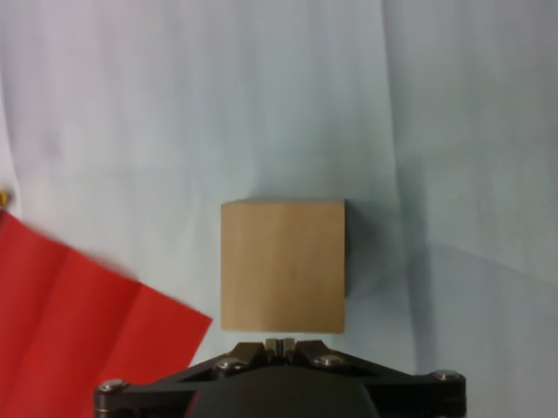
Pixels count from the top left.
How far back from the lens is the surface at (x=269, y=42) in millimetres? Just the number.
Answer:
293
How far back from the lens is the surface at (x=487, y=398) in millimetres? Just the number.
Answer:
294
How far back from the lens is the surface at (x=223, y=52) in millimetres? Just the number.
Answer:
296
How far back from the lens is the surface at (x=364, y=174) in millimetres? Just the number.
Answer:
293
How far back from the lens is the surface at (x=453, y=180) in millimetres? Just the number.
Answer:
289
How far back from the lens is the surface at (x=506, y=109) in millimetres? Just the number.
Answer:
285
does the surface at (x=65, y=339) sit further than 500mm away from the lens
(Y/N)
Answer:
N.
